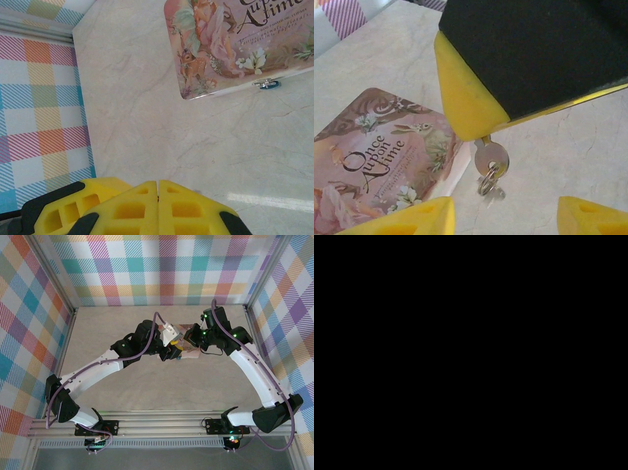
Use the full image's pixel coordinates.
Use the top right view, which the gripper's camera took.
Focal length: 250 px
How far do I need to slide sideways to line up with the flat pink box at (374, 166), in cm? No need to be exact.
16cm to the left.
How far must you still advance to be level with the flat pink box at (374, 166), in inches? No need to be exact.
Roughly 7in.
